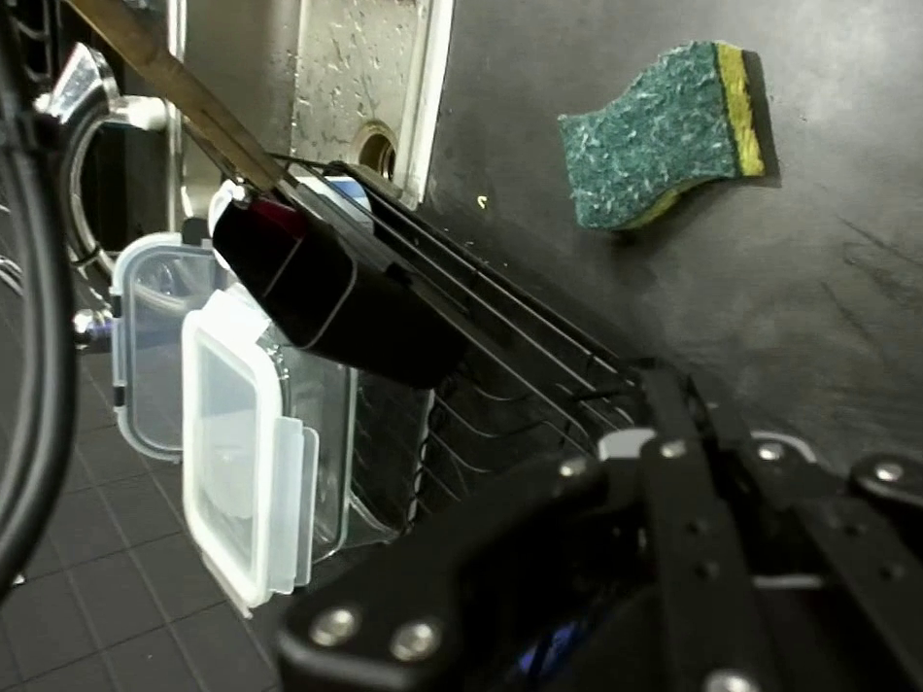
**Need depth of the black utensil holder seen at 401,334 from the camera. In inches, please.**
It's about 14.9 in away.

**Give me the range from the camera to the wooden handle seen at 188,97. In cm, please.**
28.7 cm or so.

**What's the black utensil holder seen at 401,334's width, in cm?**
Looks like 5.4 cm.

